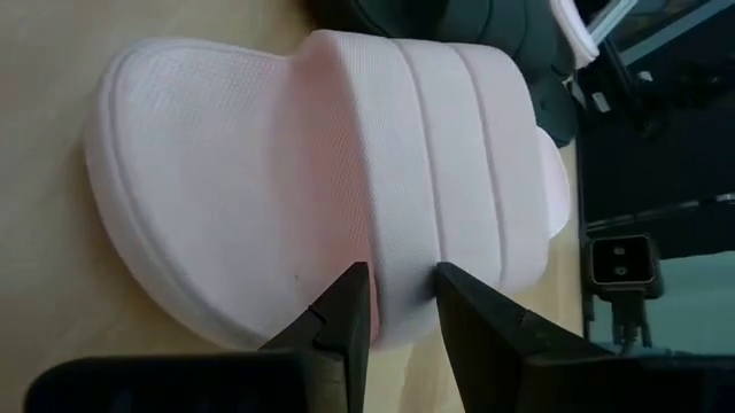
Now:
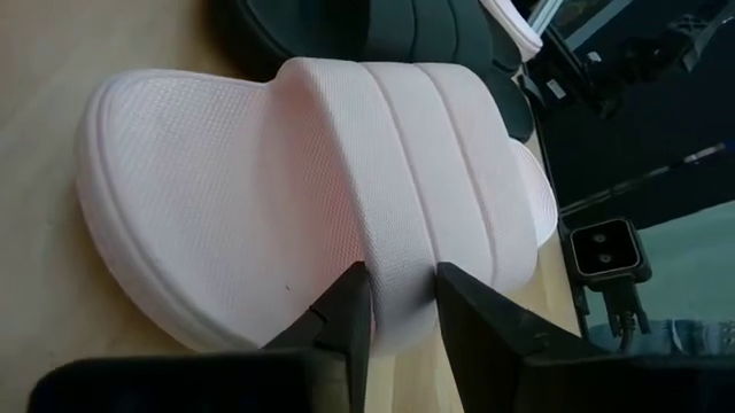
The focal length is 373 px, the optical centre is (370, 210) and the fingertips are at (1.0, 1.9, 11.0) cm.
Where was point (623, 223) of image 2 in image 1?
[644, 239]
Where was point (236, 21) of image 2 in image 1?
out of view
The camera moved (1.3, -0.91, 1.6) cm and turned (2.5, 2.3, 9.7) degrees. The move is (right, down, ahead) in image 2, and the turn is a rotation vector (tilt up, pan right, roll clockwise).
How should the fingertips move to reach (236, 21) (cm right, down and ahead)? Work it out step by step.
In image 1: out of view, so can't triangulate
Estimated depth: about 14.1 cm
Right of the camera = (x - centre x) * depth / focal length = (236 - 370) * 14.1 / 373 = -5.1 cm
Down from the camera = (y - centre y) * depth / focal length = (21 - 210) * 14.1 / 373 = -7.1 cm
Offset = (right, down, depth) - fingertips = (-5.1, -7.1, 14.1) - (1.0, 1.9, 11.0) = (-6.1, -9.0, 3.1) cm
Is that point where the fingertips would close? no
